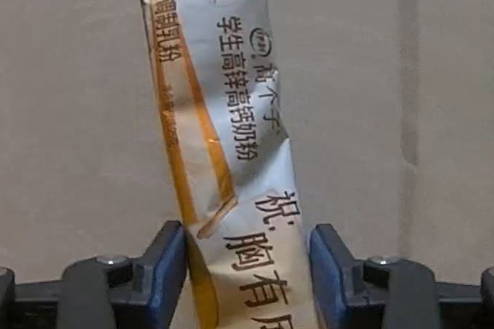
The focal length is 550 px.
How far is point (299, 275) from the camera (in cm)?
12.6
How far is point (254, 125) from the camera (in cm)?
12.5
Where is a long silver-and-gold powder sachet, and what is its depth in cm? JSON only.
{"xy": [231, 156], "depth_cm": 12.5}
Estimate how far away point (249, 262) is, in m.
0.125
